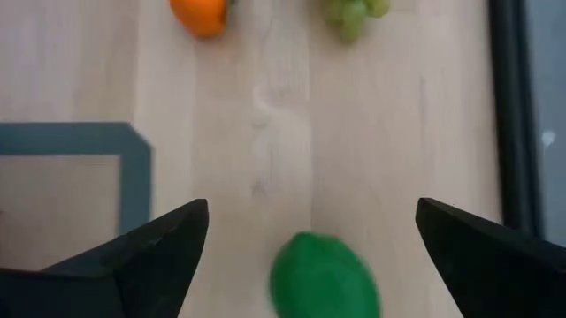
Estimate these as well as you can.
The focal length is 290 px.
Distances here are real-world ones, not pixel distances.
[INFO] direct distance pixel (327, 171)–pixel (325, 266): 81 millimeters
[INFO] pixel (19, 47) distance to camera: 226 millimeters
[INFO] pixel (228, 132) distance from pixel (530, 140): 240 millimeters
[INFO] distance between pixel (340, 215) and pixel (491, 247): 157 millimeters
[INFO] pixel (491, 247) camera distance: 72 millimeters
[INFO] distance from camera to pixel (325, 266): 171 millimeters
